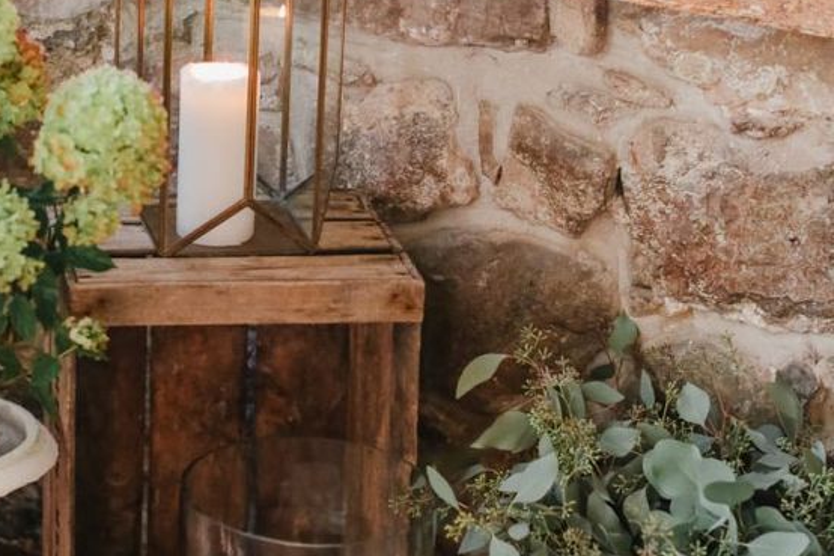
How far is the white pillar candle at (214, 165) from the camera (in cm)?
308.7
